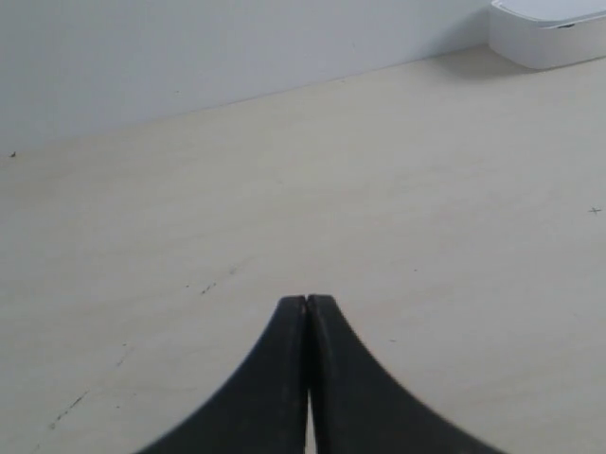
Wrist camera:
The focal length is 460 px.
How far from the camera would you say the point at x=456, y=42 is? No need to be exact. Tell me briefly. 68 centimetres or so.
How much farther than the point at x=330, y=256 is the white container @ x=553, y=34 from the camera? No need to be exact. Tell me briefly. by 18 centimetres
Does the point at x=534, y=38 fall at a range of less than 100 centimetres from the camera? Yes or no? yes
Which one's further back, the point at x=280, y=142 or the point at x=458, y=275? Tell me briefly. Farther: the point at x=280, y=142
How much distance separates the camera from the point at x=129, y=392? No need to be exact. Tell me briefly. Close to 31 centimetres.
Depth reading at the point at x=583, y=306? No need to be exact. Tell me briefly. It's 31 centimetres away.
